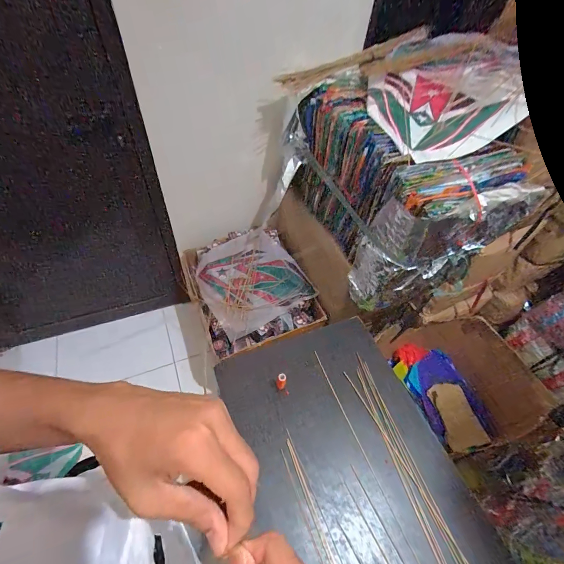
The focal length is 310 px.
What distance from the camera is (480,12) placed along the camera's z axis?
103.6cm

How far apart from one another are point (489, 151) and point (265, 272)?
2.628ft

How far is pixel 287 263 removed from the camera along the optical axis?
49.46 inches

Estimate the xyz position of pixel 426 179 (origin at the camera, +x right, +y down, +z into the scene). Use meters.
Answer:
(0.318, -0.226, 0.675)

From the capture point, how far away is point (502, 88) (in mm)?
758

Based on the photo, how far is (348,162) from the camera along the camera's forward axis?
0.850 meters

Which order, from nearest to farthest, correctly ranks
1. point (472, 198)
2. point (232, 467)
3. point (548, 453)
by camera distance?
point (232, 467), point (472, 198), point (548, 453)

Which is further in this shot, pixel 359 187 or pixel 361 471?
pixel 359 187

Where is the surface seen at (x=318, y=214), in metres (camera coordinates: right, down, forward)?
(0.130, -0.241, 1.095)

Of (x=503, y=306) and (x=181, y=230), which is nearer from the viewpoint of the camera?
(x=181, y=230)

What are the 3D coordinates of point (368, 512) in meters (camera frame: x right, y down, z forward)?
(0.159, 0.424, 0.564)

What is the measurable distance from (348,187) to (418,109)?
263mm

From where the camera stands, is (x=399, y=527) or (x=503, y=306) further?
(x=503, y=306)

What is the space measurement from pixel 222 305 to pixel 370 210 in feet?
2.052

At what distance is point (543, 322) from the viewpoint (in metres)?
1.250

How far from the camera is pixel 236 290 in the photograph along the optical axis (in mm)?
1166

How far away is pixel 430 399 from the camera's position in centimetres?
121.0

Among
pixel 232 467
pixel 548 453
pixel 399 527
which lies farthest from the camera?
pixel 548 453

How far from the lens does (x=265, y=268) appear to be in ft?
4.071

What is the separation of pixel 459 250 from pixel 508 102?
1.195 ft

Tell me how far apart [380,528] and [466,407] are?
0.930 metres

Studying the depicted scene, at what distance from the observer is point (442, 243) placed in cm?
72.3

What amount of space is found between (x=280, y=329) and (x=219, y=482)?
37.94 inches
